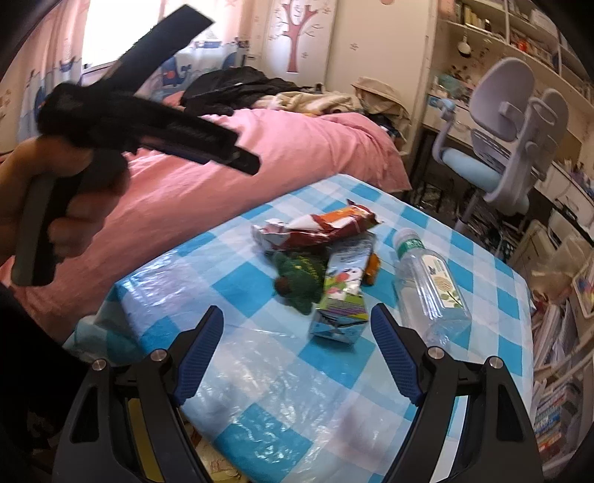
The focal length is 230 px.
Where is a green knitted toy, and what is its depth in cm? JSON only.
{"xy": [302, 272], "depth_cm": 22.3}
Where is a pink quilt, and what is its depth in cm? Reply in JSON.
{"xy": [176, 198], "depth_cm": 28.1}
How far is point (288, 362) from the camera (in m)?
0.177
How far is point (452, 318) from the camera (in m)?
0.165
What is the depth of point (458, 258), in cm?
32.4
